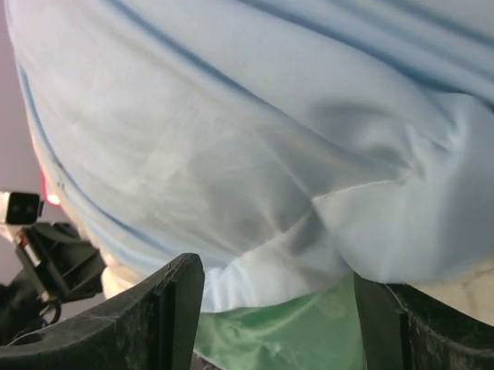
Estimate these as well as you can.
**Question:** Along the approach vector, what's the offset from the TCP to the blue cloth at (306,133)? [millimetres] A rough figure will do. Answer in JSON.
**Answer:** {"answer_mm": 15}

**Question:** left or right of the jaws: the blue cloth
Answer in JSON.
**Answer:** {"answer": "right"}

